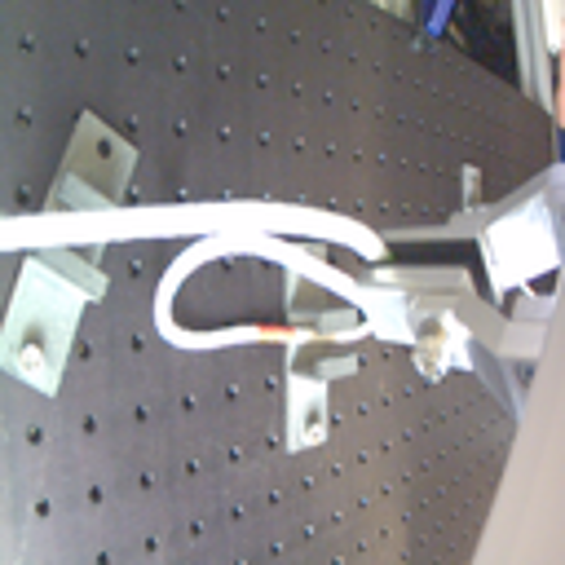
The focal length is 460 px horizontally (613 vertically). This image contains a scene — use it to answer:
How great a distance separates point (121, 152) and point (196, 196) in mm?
41

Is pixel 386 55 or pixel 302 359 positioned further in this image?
pixel 386 55

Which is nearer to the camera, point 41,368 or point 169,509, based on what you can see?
point 41,368

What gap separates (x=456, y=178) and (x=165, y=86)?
10.18 inches

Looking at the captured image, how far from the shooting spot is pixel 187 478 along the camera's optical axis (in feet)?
0.705

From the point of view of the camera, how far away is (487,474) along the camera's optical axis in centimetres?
41.0

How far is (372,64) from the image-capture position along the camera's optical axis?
12.01 inches

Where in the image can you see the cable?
(165, 302)

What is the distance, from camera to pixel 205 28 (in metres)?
0.220

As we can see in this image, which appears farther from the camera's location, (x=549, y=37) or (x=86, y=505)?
(x=549, y=37)

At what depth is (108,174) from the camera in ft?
0.623

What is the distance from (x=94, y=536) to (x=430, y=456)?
0.257 meters

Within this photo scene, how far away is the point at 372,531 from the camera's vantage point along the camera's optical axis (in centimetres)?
30.0

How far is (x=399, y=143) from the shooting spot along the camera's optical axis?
318 mm

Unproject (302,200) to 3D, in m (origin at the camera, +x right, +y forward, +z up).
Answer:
(0.014, 0.262, 0.035)

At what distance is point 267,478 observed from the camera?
0.802ft

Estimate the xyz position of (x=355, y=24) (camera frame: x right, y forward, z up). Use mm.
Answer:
(52, 290, 130)

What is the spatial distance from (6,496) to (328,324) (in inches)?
6.61
